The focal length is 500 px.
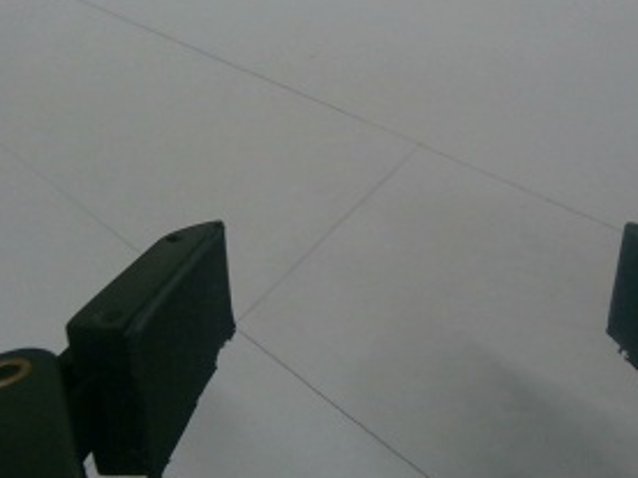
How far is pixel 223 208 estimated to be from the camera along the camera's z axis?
17.5 centimetres

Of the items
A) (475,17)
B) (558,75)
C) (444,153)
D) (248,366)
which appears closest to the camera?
(248,366)

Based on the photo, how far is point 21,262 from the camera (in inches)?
6.80

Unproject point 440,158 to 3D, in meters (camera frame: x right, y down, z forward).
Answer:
(0.044, -0.029, 0.176)

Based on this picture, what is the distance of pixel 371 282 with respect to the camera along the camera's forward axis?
147mm

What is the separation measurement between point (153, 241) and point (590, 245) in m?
0.138

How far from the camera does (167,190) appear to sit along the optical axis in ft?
0.608

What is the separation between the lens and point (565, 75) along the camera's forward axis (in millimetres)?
197

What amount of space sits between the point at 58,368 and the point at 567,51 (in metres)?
0.221

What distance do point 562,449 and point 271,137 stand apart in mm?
143

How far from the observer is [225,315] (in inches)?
4.00

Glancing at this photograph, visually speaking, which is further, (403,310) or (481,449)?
(403,310)

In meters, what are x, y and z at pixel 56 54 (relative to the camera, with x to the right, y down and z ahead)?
(-0.129, -0.092, 0.261)

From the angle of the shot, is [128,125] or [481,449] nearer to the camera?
[481,449]

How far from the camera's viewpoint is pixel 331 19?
249 millimetres

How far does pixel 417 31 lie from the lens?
0.232 metres

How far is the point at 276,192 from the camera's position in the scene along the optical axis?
0.176 m

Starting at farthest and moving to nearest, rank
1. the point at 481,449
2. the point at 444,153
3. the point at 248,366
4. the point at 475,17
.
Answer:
the point at 475,17
the point at 444,153
the point at 248,366
the point at 481,449

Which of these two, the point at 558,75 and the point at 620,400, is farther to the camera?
the point at 558,75

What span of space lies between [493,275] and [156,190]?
12.0 centimetres

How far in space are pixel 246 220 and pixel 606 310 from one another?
0.113m

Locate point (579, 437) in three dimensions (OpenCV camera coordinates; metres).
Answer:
(0.060, 0.046, 0.111)

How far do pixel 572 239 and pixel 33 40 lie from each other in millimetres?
278
